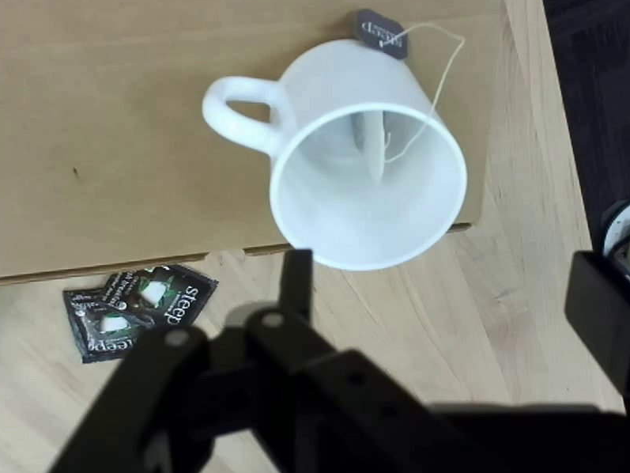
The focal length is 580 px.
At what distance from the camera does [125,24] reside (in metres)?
0.27

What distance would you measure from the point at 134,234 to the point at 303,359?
26.0 centimetres

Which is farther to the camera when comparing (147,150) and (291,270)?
(147,150)

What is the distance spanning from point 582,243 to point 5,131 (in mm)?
425

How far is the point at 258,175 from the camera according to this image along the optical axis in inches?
12.81

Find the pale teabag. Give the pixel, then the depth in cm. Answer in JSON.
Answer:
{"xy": [374, 145], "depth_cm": 28.5}

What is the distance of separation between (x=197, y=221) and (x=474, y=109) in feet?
0.56

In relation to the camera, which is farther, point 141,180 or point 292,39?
point 141,180

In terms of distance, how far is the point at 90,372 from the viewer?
0.52m

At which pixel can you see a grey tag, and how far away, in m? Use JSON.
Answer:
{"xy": [381, 35], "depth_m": 0.271}

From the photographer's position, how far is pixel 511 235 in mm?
465

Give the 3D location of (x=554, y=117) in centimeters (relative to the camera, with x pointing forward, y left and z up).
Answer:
(40.8, -17.2, 8.6)

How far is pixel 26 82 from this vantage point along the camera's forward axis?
0.929 feet

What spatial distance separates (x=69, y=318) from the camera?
476 mm

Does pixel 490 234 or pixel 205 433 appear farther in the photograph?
pixel 490 234

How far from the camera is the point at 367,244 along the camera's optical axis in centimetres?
25.5

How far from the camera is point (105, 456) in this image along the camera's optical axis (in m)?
0.09

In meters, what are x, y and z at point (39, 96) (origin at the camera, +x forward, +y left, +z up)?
(0.288, 0.134, 0.069)

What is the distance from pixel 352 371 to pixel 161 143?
0.787 feet
